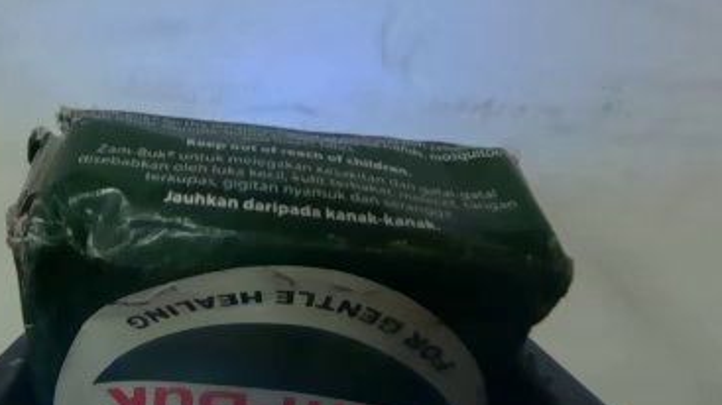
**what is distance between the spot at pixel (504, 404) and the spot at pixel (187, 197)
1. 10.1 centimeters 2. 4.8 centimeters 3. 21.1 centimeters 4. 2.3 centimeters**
2

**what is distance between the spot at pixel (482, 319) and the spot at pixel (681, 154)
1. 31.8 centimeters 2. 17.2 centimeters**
2

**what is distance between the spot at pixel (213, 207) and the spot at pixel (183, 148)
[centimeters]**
1.2 centimeters

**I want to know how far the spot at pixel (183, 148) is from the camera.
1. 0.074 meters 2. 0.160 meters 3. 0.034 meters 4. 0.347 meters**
1

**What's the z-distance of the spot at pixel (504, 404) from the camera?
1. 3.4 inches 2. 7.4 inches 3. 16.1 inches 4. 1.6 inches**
1

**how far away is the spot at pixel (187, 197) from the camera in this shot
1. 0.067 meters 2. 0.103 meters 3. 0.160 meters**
1

